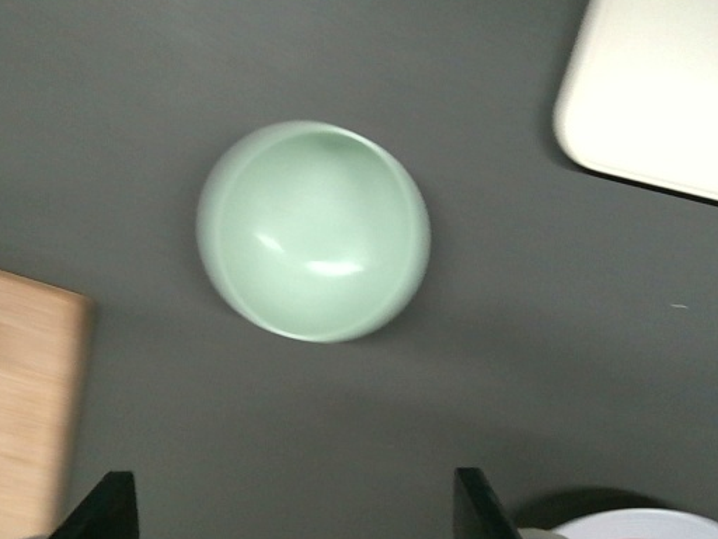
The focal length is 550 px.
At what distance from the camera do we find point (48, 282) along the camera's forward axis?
403 mm

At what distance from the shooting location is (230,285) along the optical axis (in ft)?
1.15

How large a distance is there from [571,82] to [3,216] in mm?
414

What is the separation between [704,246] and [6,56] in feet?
1.66

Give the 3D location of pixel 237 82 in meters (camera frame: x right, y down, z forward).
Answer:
(-0.083, -0.128, 0.374)

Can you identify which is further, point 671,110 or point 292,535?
point 292,535

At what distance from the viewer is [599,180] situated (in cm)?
38.3

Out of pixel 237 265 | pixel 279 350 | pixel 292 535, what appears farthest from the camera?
pixel 292 535

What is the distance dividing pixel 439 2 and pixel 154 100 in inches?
7.95

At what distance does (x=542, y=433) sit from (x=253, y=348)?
233mm

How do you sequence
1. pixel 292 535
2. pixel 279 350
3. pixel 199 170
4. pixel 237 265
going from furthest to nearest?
pixel 292 535 → pixel 279 350 → pixel 199 170 → pixel 237 265

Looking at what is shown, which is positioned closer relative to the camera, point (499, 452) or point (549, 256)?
point (549, 256)

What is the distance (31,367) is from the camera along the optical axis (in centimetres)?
40.4

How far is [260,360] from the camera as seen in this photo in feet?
1.36

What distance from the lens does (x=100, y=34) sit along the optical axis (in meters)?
0.37

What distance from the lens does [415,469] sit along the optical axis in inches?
16.92

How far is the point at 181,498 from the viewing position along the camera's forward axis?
0.44m

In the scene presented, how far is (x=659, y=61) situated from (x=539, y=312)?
179 mm

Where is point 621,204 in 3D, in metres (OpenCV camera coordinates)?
(0.181, -0.045, 0.386)

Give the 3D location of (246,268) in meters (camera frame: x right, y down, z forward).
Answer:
(-0.077, 0.000, 0.367)

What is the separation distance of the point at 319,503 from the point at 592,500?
22.0 cm

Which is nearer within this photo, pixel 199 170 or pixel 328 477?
pixel 199 170

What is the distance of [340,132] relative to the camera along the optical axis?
337 millimetres
